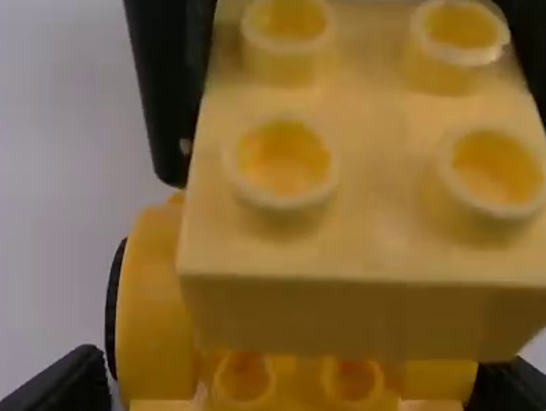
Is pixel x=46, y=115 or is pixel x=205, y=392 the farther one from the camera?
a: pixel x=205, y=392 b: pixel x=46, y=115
b: pixel x=46, y=115
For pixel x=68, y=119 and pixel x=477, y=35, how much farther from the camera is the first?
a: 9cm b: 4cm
a: 9cm
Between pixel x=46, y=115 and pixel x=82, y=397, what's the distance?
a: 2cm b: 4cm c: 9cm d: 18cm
c: 9cm
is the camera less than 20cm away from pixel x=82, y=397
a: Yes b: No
a: Yes
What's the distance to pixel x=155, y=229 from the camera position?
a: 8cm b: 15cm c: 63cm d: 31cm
a: 8cm
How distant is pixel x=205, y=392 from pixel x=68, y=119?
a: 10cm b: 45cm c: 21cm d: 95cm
a: 10cm
